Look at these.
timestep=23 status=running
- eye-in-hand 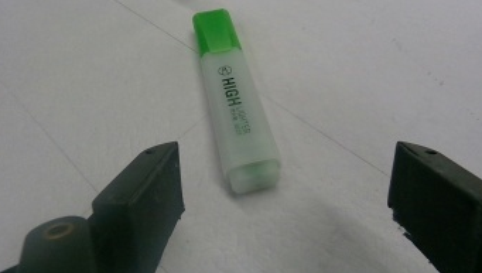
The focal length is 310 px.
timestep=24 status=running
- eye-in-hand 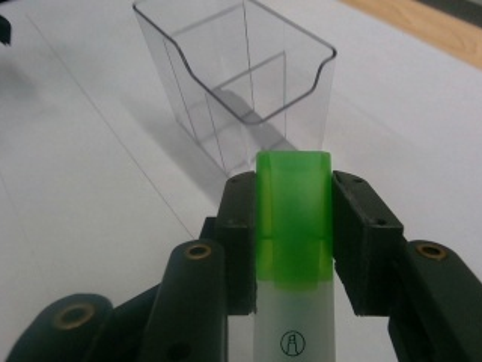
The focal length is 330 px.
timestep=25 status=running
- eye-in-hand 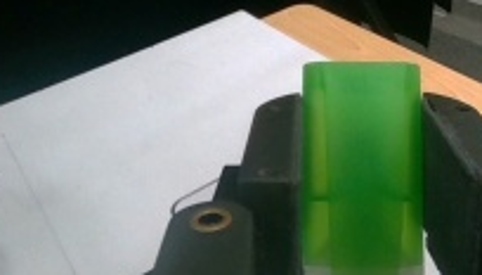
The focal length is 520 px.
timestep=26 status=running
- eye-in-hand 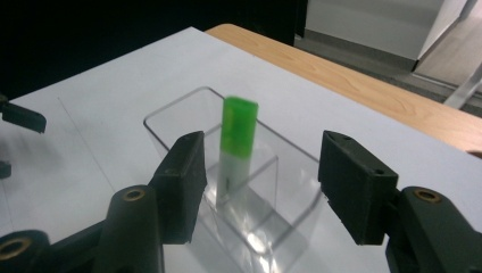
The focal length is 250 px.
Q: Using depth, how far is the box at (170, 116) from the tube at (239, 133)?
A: I'd say 62 mm.
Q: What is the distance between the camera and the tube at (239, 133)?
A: 170 mm from the camera.
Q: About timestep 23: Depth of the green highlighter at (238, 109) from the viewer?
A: Roughly 145 mm.
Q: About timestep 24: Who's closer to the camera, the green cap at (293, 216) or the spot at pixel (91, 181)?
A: Looks like the green cap at (293, 216).
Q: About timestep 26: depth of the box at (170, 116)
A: It's 196 mm away.
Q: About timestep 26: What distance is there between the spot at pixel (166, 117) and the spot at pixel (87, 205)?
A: They're about 149 mm apart.
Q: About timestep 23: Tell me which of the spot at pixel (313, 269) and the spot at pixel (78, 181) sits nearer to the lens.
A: The spot at pixel (313, 269) is closest.
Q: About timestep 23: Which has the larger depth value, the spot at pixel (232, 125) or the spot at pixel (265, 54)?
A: The spot at pixel (265, 54), by depth.
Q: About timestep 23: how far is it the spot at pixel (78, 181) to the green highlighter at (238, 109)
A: My estimate is 82 mm.
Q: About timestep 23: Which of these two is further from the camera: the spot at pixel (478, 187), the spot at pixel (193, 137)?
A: The farther one is the spot at pixel (193, 137).
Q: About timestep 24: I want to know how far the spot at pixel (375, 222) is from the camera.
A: I'd estimate 71 mm.
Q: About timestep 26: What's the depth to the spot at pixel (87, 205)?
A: Maybe 257 mm.
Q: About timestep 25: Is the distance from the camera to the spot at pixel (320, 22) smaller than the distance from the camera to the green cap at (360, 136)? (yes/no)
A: No
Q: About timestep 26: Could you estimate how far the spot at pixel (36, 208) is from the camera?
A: That's 259 mm.
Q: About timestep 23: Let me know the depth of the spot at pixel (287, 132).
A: The depth is 154 mm.
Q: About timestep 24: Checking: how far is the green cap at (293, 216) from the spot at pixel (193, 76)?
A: ~133 mm
